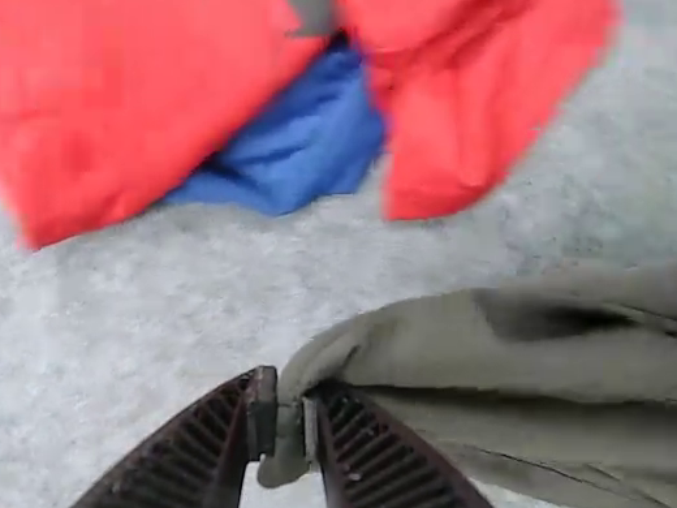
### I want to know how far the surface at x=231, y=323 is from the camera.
Around 223 mm.

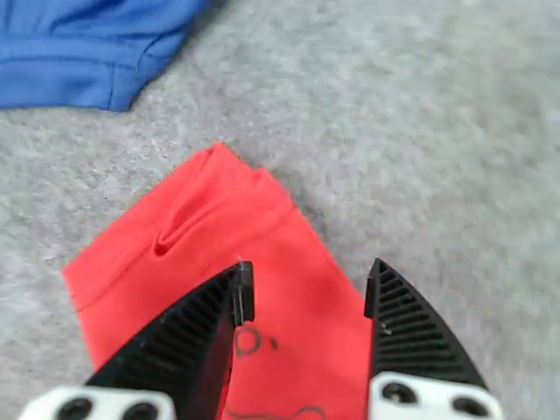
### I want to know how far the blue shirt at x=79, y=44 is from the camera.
Around 129 mm.

